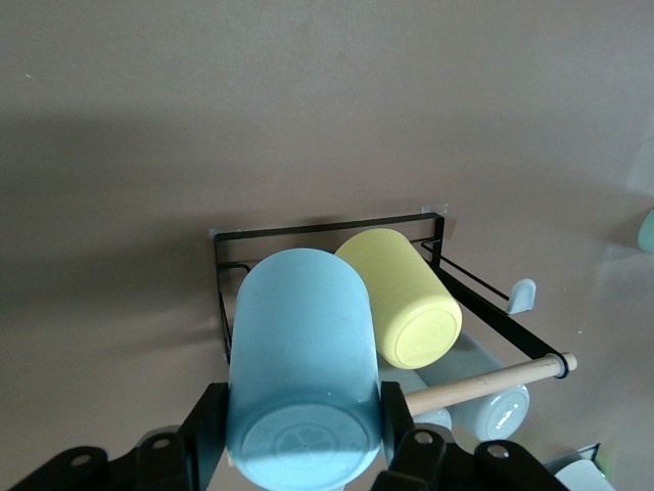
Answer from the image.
Find out if the spot at pixel (302, 230) is farther than 70 centimetres from the camera
No

Find out if the light blue cup seen at (298, 384) is farther than 30 centimetres from the camera
No

Find out if the spot at pixel (535, 225) is farther than 30 centimetres from the camera
Yes

Find out if the spot at pixel (518, 377) is farther than 10 centimetres from the camera
Yes

Find out if the spot at pixel (477, 423) is farther than 50 centimetres from the camera
No

Find out if the spot at pixel (554, 285) is farther than 25 centimetres from the camera
Yes

Which has the lower depth value, the spot at pixel (428, 475) or the spot at pixel (188, 363)?
Looking at the spot at pixel (428, 475) and the spot at pixel (188, 363), the camera sits closer to the spot at pixel (428, 475).

